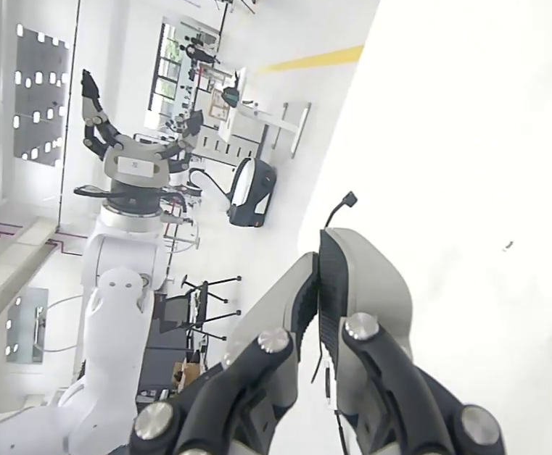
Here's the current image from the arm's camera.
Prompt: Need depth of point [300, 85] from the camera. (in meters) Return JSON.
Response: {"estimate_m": 3.04}

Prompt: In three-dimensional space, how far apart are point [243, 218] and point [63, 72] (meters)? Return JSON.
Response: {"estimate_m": 5.84}

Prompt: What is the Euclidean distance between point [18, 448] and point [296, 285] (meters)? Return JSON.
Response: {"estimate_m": 0.65}

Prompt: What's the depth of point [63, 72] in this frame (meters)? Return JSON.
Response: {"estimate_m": 6.87}

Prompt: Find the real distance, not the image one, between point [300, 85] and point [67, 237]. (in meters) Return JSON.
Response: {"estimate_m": 6.33}

